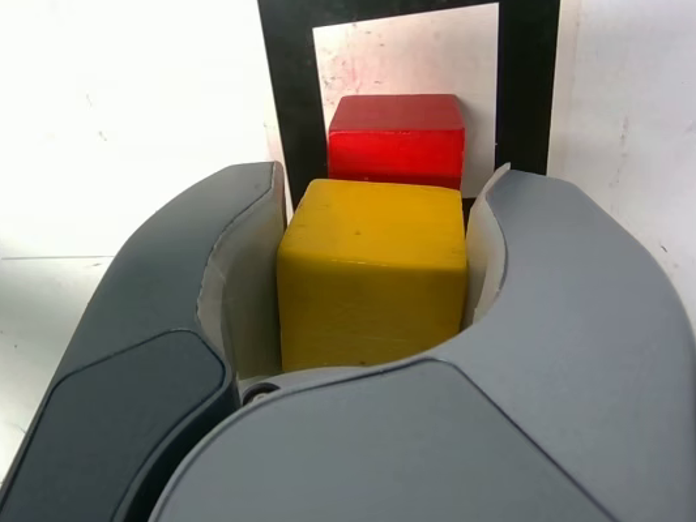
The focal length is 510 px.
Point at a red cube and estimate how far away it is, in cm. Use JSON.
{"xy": [396, 138], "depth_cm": 14.8}
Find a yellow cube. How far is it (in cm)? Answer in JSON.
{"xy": [372, 292], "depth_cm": 11.0}
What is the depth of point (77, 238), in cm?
24.7
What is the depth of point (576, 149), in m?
0.180
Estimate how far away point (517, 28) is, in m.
0.166
